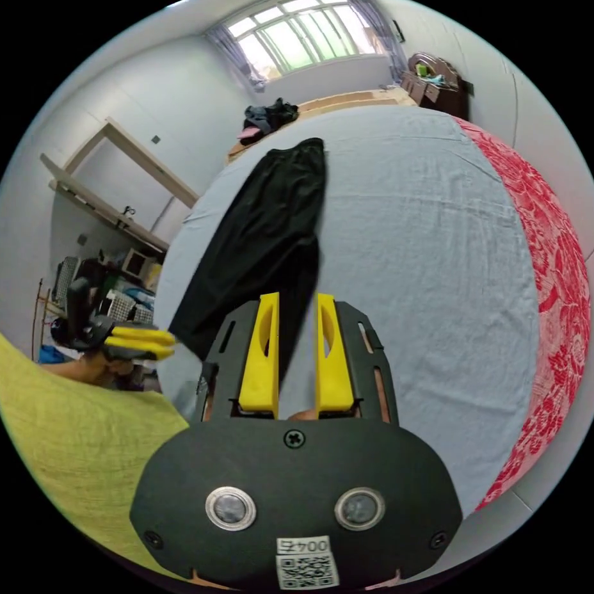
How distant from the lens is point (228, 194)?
0.66 meters

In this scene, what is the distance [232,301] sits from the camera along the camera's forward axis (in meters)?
0.40

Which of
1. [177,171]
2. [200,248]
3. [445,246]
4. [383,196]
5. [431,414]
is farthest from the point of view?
[177,171]

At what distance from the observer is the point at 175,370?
42.4cm

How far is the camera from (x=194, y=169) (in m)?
2.27

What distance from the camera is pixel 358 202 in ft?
1.19

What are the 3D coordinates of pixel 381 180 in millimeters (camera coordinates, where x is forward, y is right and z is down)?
(360, 207, -289)

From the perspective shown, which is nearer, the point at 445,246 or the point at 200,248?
the point at 445,246

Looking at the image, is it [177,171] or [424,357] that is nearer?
[424,357]

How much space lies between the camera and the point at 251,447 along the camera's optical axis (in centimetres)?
4.1

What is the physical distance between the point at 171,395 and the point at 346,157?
88.7 cm

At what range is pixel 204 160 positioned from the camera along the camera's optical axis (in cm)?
234.0

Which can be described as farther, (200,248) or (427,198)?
(200,248)

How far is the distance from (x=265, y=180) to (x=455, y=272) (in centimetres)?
55.4

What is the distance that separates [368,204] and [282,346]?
34.9 centimetres

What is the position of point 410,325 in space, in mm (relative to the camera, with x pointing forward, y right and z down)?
(239, 174, 42)

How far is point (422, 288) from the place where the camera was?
249 mm

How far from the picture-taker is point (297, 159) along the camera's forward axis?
0.47m

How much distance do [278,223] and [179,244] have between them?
57.1cm

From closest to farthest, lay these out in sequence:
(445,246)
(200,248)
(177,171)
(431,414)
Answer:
1. (431,414)
2. (445,246)
3. (200,248)
4. (177,171)

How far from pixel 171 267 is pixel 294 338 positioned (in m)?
0.66

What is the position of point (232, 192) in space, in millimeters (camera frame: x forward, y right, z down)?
(650, -269, -438)

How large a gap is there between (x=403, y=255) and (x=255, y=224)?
0.37m
